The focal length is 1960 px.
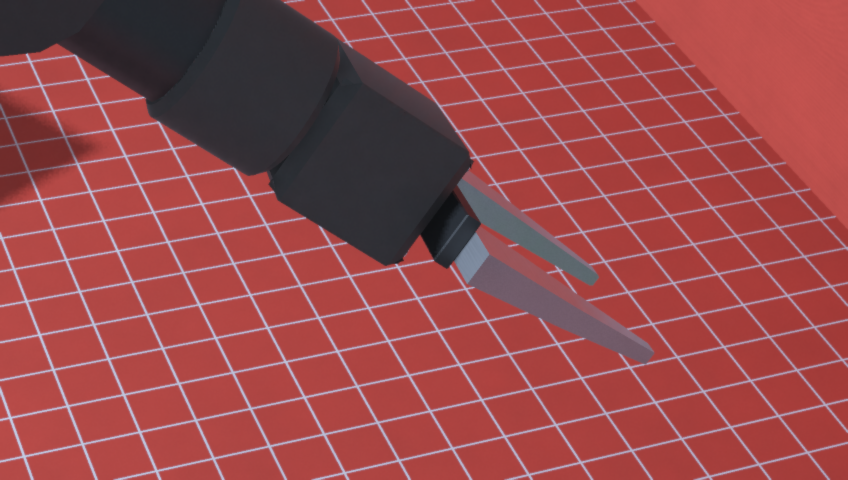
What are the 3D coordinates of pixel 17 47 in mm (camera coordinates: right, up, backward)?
(-122, 58, -587)

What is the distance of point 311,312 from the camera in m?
0.983

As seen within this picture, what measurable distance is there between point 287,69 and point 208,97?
0.085ft

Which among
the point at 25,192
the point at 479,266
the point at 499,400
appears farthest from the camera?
the point at 25,192

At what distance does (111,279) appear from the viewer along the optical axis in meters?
0.990

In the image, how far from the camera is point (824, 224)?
3.547 ft

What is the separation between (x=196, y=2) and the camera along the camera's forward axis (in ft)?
1.968

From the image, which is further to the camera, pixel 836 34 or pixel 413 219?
pixel 836 34

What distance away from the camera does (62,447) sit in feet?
2.923

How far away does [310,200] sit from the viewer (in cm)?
62.1

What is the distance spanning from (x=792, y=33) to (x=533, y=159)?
0.528ft

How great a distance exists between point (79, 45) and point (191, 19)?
35 mm

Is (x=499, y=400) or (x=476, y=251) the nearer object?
(x=476, y=251)

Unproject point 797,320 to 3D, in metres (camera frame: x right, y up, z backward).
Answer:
(0.193, -0.042, -1.011)

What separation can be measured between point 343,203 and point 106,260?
15.86 inches

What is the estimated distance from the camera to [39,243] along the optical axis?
100.8 cm

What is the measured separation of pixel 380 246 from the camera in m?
0.632

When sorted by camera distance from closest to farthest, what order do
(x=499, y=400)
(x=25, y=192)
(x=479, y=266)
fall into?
(x=479, y=266) → (x=499, y=400) → (x=25, y=192)

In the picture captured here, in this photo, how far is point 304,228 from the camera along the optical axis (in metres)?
1.038

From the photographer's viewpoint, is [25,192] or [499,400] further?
[25,192]

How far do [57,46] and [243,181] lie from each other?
0.563 ft

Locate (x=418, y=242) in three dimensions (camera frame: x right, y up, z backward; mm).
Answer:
(-3, -1, -1036)

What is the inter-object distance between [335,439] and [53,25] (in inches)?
14.44
